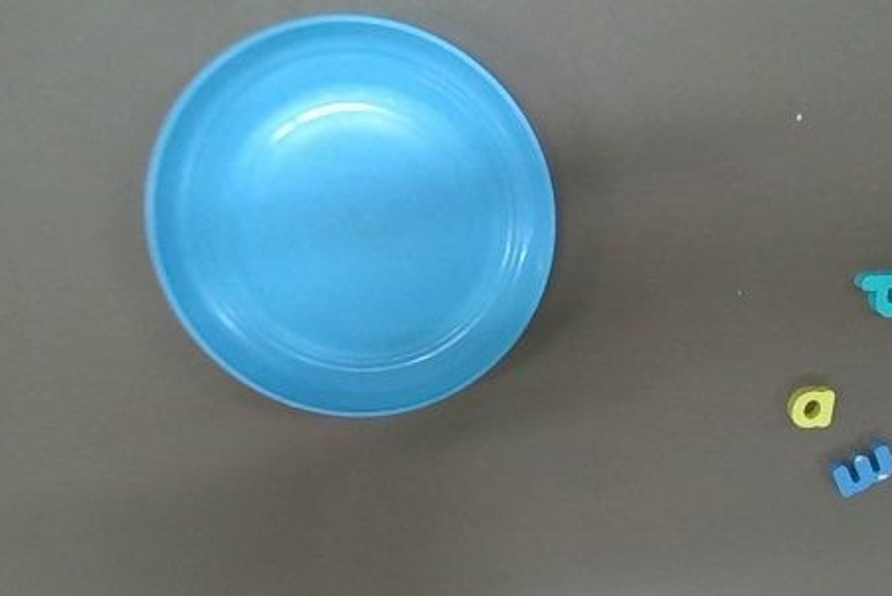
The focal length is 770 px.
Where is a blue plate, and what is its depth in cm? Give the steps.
Pixel: (351, 198)
Edge pixels: (147, 215), (554, 215)
Span in the image = 554 − 147 = 407 px
Real span ≈ 19.6 cm
Depth = focal length × real span / span in the image = 770 × 19.6 / 407 = 37.1 cm
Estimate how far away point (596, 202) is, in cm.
40.2
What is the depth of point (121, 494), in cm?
44.6
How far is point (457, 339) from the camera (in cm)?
41.2
